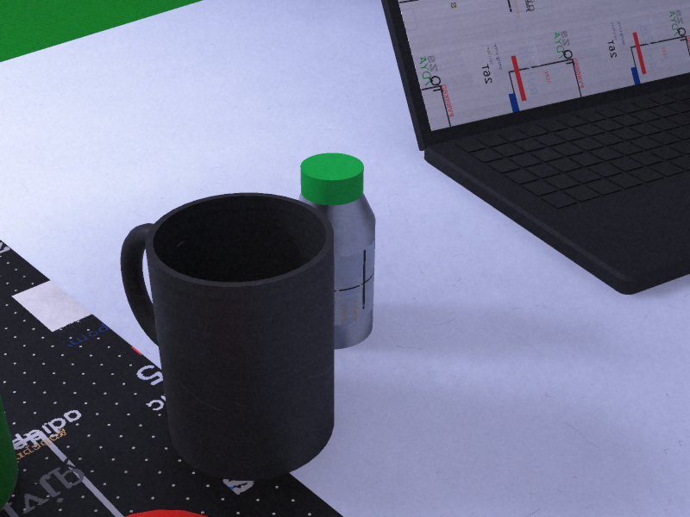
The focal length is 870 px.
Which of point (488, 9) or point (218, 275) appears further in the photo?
point (488, 9)

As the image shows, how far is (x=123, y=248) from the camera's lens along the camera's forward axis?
1.276 feet

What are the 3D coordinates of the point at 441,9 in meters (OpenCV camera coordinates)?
(0.070, -0.182, 0.639)

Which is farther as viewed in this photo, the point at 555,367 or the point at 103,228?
the point at 103,228

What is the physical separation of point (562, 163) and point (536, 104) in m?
0.09

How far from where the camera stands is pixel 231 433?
35.1cm

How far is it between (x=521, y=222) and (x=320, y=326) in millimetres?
241

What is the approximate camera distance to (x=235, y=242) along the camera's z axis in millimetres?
386

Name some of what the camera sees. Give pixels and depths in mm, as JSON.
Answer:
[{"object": "mug", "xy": [241, 333], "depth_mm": 325}]

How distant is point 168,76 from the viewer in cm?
78.3

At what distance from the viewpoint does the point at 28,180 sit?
23.80 inches

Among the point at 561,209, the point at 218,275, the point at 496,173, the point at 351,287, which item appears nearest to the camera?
the point at 218,275

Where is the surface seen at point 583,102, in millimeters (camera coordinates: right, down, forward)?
(188, -123, 690)

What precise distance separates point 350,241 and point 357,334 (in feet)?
0.18

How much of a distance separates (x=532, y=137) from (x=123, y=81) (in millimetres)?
363

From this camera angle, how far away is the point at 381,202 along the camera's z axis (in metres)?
0.58

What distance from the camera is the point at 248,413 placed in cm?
34.6

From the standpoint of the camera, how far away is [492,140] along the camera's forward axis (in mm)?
634
